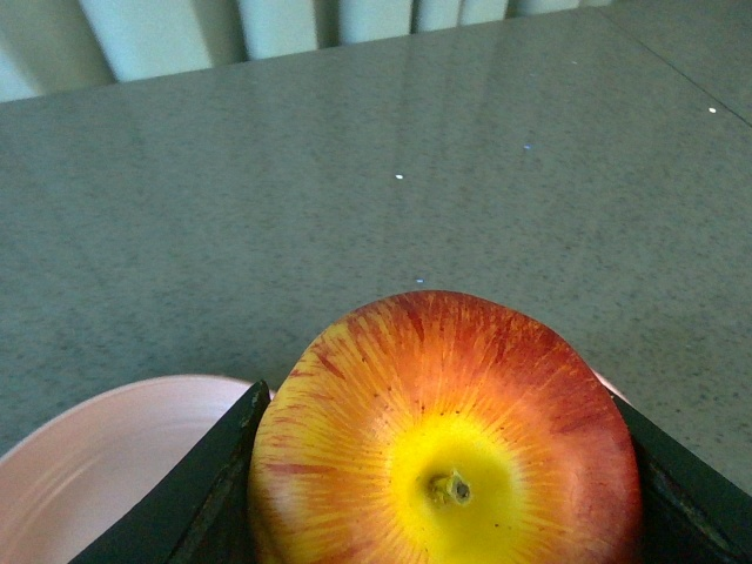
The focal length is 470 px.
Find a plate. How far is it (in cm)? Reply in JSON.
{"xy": [76, 475], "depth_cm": 22.9}
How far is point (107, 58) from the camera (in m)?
0.446
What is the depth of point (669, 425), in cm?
27.1
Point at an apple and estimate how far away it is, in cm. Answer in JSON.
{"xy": [440, 429], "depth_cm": 7.3}
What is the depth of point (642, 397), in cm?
28.1
